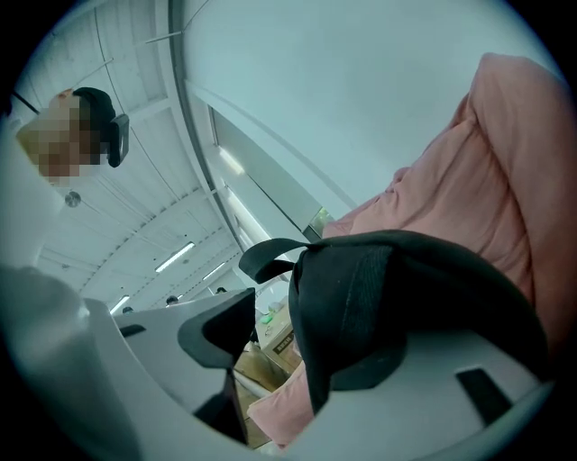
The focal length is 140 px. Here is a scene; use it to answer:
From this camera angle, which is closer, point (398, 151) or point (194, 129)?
point (398, 151)

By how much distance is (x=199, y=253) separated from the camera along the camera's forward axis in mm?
3870

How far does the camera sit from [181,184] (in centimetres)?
206.5

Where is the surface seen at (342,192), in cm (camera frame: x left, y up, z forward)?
(-17.7, 10.8, 43.5)

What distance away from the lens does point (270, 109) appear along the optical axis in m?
0.429

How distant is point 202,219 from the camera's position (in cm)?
326.4

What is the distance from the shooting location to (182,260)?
335.7 centimetres

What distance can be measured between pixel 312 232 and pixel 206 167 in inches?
85.96

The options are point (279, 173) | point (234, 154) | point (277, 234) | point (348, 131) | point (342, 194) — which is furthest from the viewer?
point (234, 154)

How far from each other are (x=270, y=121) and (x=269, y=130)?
0.038m

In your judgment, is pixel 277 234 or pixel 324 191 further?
pixel 277 234

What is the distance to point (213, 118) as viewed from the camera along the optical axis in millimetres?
1262

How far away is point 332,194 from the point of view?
0.451m

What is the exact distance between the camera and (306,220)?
115.3 cm

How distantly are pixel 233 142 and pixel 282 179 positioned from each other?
81.1 centimetres

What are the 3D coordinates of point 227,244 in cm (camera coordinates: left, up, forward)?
(217.2, -70.9, 450.6)

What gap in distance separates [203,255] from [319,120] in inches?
195.41
